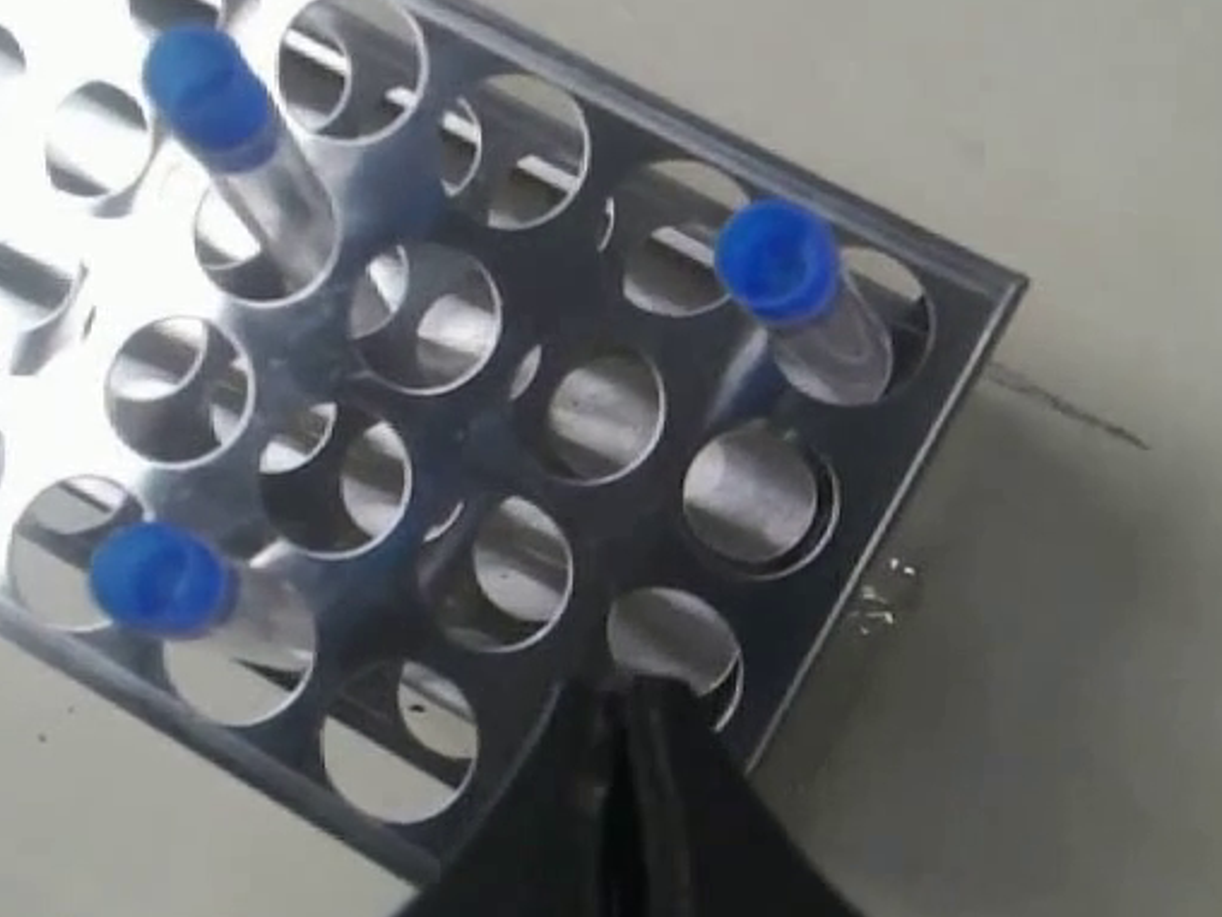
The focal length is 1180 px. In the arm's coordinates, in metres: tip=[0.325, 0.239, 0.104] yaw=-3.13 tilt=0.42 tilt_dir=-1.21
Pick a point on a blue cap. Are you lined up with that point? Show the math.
Blue cap: pixel (780, 256)
Going straight down, the gripper lands at: (703, 627)
Gap right in the picture ≈ 0.015 m
Gap up in the picture ≈ 0.053 m
Picture right, in the arm's axes = (cos(yaw), sin(yaw)) = (cos(-3.13), sin(-3.13)) = (-1.000, -0.012)
Picture up, in the arm's axes = (-sin(yaw), cos(yaw)) = (0.012, -1.000)
Move = gap right × picture right + gap up × picture up = 0.015 × (-1.000, -0.012) + 0.053 × (0.012, -1.000) = (-0.014, -0.053) m
Target = tip + move = (0.325, 0.239) + (-0.014, -0.053) = (0.311, 0.186) m
Length of the move = √((-0.014)² + (-0.053)²) = 0.055 m
Lined up (within 0.02 m)? 0.055 ≥ 0.02, so no
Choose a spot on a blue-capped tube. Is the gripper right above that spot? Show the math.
Blue-capped tube: pixel (208, 90)
Going straight down, the gripper lands at: (703, 627)
Gap right in the picture ≈ -0.050 m
Gap up in the picture ≈ 0.073 m
Picture right, in the arm's axes = (cos(yaw), sin(yaw)) = (cos(-3.13), sin(-3.13)) = (-1.000, -0.012)
Picture up, in the arm's axes = (-sin(yaw), cos(yaw)) = (0.012, -1.000)
Move = gap right × picture right + gap up × picture up = -0.050 × (-1.000, -0.012) + 0.073 × (0.012, -1.000) = (0.051, -0.072) m
Target = tip + move = (0.325, 0.239) + (0.051, -0.072) = (0.376, 0.167) m
Length of the move = √(0.051² + (-0.072)²) = 0.088 m
Lined up (within 0.02 m)? 0.088 ≥ 0.02, so no
